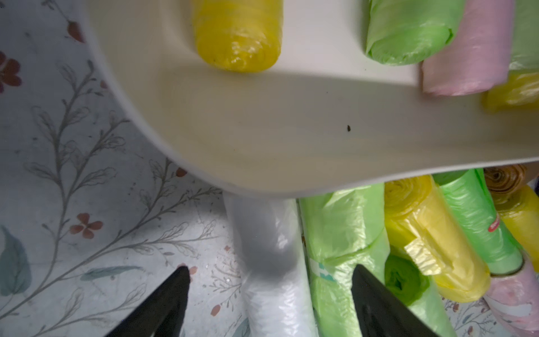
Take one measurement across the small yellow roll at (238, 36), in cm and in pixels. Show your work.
Actual size ≈ 4.0 cm
Edges: (195, 36), (281, 36)
Size in the image = 281 − 195 = 86 px
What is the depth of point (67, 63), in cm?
9.6
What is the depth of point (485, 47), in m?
0.130
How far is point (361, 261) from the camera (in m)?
0.116
